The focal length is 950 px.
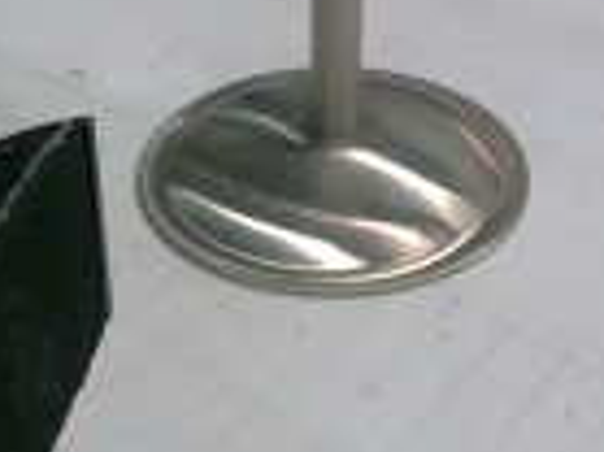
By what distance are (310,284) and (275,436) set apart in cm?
6.0

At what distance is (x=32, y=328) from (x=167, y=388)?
198 millimetres

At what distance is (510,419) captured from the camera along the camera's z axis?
0.267 m

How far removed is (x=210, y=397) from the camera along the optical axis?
276 mm

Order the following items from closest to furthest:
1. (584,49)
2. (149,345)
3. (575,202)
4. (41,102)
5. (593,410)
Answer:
(593,410), (149,345), (575,202), (41,102), (584,49)

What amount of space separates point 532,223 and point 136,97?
0.583 ft

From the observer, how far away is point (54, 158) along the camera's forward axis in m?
0.089

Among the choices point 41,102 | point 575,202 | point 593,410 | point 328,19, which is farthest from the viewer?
point 41,102

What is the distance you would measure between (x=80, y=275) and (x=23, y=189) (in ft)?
0.048

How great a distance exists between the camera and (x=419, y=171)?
346mm

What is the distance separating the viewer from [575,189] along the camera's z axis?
1.155ft

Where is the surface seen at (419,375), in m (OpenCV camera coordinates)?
(0.034, 0.043, 0.280)

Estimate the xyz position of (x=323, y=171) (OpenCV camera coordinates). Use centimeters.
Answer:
(0.8, -2.0, 34.6)

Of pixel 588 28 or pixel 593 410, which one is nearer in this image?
pixel 593 410

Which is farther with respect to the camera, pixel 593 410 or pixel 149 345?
pixel 149 345

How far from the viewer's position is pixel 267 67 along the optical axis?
42.9cm

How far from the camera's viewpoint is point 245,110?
15.04 inches

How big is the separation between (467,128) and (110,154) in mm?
141

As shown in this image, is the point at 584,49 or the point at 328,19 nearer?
the point at 328,19

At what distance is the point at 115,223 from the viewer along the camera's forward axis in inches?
13.32

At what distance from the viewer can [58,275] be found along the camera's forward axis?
90 millimetres

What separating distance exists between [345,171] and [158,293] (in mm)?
82

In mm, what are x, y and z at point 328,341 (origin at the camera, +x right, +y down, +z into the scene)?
(8, 34, 292)
